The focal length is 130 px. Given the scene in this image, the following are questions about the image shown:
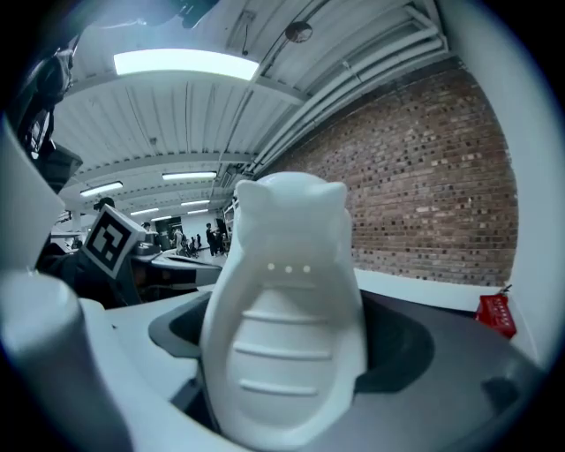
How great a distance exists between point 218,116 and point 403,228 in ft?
8.80

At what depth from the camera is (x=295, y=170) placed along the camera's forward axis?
7.313 feet

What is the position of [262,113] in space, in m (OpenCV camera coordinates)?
(-0.322, -1.720, 1.618)

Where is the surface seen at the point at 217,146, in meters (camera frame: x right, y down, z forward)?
(-1.259, -1.551, 2.131)

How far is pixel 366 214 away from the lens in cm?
139.4

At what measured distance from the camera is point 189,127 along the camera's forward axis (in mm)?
1441

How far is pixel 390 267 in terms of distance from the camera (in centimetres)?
123.1

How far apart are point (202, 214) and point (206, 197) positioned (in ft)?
3.12

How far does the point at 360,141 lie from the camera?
124.3 centimetres

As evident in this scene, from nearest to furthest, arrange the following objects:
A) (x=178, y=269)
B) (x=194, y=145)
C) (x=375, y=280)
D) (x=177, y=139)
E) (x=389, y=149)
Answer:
(x=178, y=269) < (x=389, y=149) < (x=375, y=280) < (x=177, y=139) < (x=194, y=145)

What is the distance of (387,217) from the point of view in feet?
3.93

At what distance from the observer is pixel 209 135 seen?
1778mm

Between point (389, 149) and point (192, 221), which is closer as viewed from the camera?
point (389, 149)

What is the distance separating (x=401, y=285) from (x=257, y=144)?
327.1 centimetres

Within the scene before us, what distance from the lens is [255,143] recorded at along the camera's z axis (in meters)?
2.39

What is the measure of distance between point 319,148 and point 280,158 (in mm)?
1008

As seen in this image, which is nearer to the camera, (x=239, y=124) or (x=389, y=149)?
(x=389, y=149)
